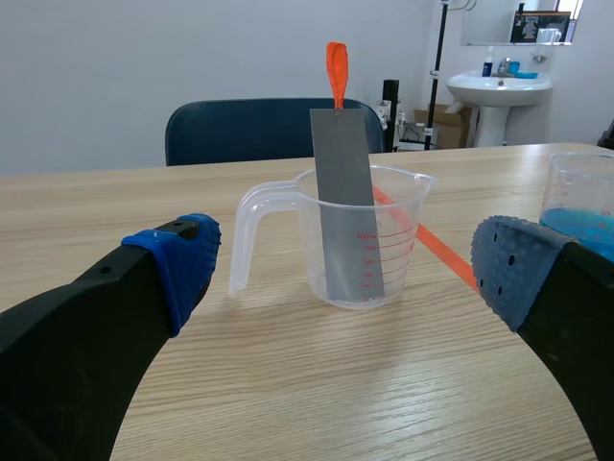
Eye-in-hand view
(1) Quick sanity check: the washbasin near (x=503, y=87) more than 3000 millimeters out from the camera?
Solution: no
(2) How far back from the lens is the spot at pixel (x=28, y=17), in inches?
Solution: 30.5 inches
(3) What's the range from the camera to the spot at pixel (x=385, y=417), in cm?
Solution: 19.6 centimeters
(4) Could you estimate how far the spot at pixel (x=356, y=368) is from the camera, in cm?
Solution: 22.6 centimeters
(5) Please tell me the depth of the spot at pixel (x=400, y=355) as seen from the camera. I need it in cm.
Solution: 23.5 centimeters
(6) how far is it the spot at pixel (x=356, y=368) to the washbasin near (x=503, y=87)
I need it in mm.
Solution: 2267 millimeters
